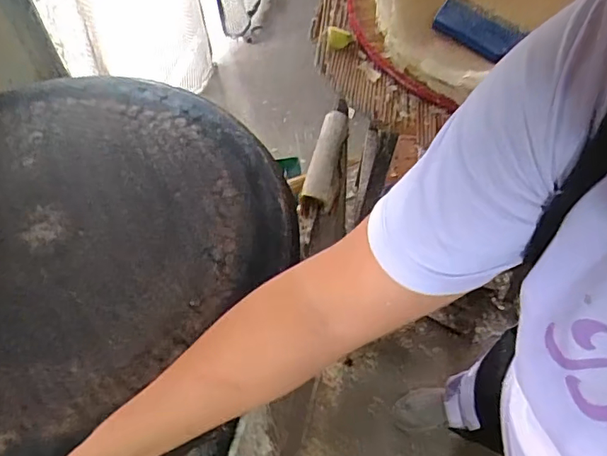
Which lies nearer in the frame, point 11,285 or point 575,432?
point 575,432

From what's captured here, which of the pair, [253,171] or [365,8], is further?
[365,8]

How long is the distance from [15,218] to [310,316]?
1.625 ft

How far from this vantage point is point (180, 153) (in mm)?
744

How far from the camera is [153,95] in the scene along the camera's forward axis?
806 mm

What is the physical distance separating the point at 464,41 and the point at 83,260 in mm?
701

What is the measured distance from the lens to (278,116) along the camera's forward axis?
5.550 ft

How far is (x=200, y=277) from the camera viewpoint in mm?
652

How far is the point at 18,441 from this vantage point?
54.2 cm

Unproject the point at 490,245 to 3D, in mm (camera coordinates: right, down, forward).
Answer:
(101, 9, 282)

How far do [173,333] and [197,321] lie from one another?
30 mm

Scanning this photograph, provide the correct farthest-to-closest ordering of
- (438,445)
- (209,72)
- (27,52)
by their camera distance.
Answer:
(209,72) → (438,445) → (27,52)

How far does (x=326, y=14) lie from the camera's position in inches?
42.21

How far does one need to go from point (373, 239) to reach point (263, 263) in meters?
0.376

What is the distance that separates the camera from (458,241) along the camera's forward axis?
28.5 centimetres

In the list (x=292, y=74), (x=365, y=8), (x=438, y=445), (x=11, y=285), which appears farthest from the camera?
(x=292, y=74)

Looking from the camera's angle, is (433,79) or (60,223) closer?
(60,223)

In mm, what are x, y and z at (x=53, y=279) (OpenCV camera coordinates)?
(-308, 63, 642)

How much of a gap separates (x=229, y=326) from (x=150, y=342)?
0.243 metres

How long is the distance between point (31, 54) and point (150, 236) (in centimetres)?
72.3

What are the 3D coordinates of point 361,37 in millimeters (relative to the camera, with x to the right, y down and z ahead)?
(105, -346, 945)

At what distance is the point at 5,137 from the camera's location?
734 mm

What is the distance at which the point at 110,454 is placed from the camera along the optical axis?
391 mm
